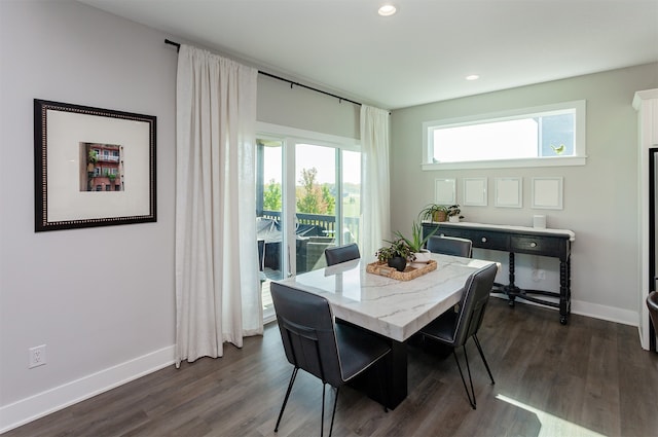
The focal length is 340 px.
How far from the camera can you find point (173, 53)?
268 centimetres

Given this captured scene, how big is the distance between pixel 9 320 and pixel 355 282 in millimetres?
2106

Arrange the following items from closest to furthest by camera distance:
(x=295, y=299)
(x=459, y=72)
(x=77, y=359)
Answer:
1. (x=295, y=299)
2. (x=77, y=359)
3. (x=459, y=72)

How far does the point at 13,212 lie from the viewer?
2.01 m

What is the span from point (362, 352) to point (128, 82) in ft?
8.03

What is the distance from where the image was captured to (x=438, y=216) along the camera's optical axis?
14.8 feet

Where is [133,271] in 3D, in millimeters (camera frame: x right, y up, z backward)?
(-1457, -398, -2525)

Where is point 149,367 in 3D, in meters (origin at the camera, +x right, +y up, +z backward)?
(-1.38, -1.15, -2.62)

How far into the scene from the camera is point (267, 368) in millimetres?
2666

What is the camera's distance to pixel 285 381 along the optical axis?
8.14 feet

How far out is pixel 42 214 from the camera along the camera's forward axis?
2104 millimetres

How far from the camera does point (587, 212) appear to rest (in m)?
3.69

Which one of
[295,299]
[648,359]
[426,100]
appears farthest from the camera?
[426,100]

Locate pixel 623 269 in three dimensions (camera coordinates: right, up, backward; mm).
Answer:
(3041, -531, -3506)

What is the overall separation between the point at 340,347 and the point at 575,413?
1.52 meters

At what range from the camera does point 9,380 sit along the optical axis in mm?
2027

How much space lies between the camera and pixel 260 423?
2.05 metres

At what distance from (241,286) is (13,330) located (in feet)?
5.04

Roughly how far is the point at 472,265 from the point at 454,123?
8.10 ft

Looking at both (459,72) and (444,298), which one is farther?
(459,72)

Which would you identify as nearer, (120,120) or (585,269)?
(120,120)

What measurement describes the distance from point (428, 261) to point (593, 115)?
8.65 feet

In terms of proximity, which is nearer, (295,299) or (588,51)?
(295,299)
